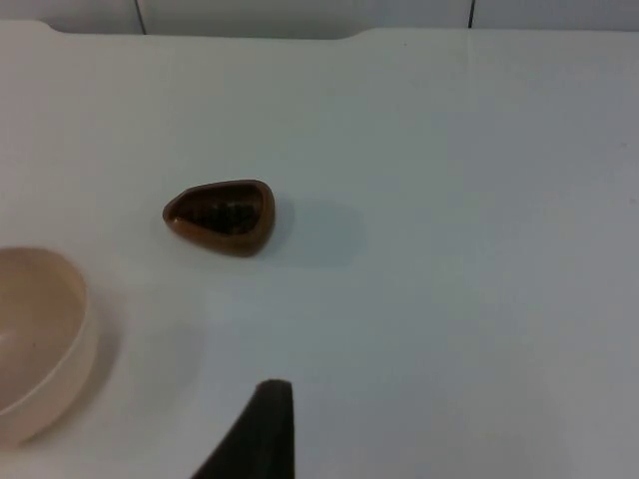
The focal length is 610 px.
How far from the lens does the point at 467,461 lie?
0.389 m

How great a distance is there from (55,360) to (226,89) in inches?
13.68

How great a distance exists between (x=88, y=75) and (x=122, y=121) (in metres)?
0.100

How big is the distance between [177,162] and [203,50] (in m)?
0.194

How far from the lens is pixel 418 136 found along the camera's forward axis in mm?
598

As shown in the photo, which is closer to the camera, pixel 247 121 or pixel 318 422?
pixel 318 422

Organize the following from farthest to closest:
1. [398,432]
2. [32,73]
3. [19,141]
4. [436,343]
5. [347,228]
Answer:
[32,73] > [19,141] > [347,228] > [436,343] > [398,432]

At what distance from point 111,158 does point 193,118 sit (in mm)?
93

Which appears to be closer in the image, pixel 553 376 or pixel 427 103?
pixel 553 376

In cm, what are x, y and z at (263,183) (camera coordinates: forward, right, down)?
(51.9, -4.7, -6.3)

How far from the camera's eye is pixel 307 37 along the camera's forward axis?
0.745 meters

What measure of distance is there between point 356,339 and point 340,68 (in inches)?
13.96

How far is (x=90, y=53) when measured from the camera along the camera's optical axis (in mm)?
713

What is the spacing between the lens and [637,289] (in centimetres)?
47.1

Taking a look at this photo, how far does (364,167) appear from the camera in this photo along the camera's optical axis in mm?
572

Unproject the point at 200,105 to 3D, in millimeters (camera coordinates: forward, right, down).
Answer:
(642, -124, -160)

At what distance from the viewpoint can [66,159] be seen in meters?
0.593

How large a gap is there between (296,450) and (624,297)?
27.3cm

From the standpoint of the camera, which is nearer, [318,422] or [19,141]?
[318,422]

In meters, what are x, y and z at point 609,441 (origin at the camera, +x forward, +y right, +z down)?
(0.394, 0.187, 0.119)

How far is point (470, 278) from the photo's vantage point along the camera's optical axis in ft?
1.584

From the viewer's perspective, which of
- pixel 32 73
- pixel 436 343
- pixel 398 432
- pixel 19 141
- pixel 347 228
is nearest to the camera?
pixel 398 432

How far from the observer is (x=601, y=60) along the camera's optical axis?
26.37 inches
